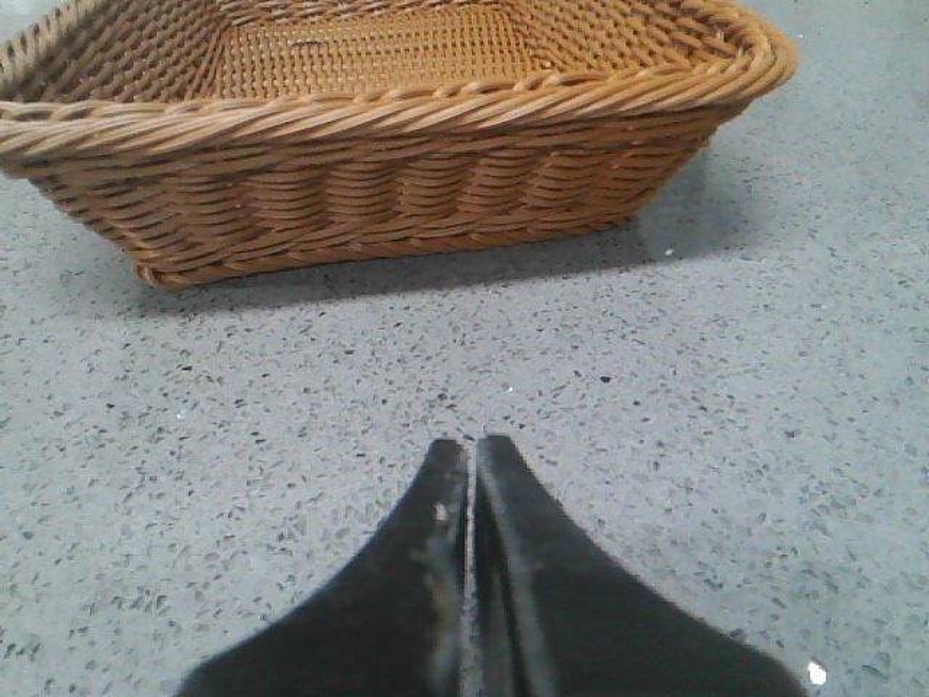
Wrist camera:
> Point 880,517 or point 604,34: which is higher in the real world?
Point 604,34.
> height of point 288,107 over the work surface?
6.8 cm.
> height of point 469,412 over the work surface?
0.0 cm.
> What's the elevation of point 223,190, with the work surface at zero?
4.4 cm.
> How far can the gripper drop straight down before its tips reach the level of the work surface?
3.6 cm.
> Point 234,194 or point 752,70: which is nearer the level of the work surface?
Point 234,194.
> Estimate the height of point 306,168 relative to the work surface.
4.9 cm.
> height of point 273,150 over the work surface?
5.7 cm.
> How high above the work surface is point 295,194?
3.9 cm.
